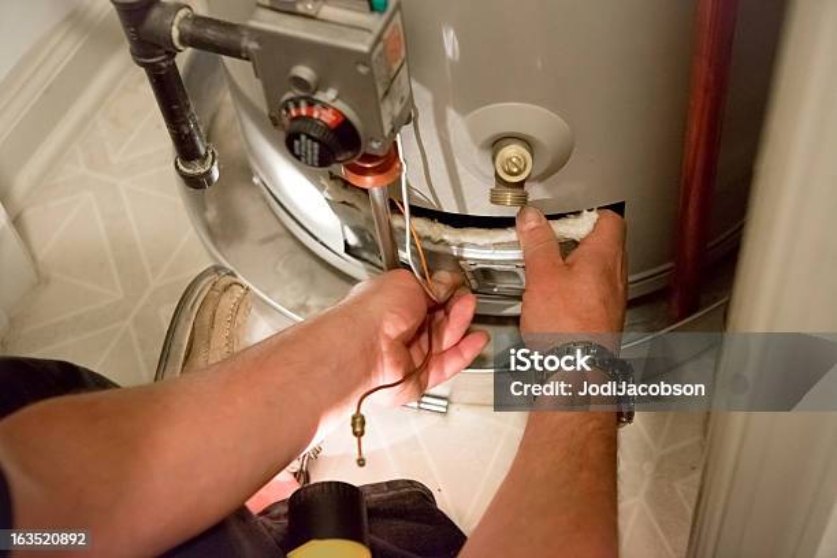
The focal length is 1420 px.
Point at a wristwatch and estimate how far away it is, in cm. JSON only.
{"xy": [607, 368], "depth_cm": 121.5}
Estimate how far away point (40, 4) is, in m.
1.714
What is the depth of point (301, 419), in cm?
120.1
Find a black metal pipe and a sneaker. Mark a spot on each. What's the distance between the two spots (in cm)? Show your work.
Black metal pipe: at (177, 110), depth ≈ 131.8 cm
Sneaker: at (205, 323), depth ≈ 158.7 cm
Gap across the image ≈ 20.7 cm
Depth gap = 158.7 - 131.8 = 26.9 cm
Total distance = sqrt(gap across the image^2 + depth gap^2) = sqrt(20.7^2 + 26.9^2) = 33.9 cm
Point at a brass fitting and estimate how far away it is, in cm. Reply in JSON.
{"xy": [512, 173], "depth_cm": 121.9}
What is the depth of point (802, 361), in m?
1.024
